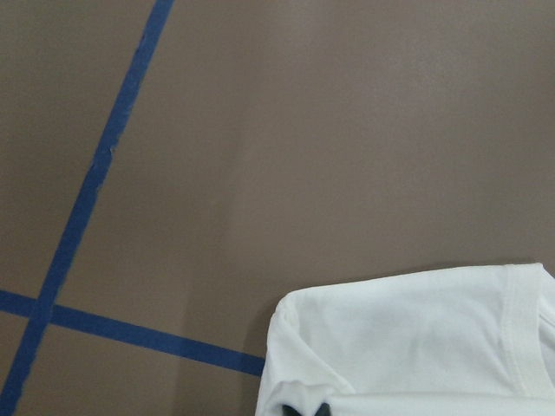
Checking the surface at (466,230) against the surface at (328,380), the farther from the camera turns out to be the surface at (466,230).
Of the two, the surface at (95,21) and the surface at (42,374), the one nearest the camera is the surface at (42,374).
Measured point to point, the surface at (228,84) and the surface at (42,374) are 7.3 in apart.
The Euclidean distance from the surface at (420,199) to the surface at (328,380) measures 4.9 in.
The distance of the surface at (122,299) from the surface at (466,230) is about 8.3 in.
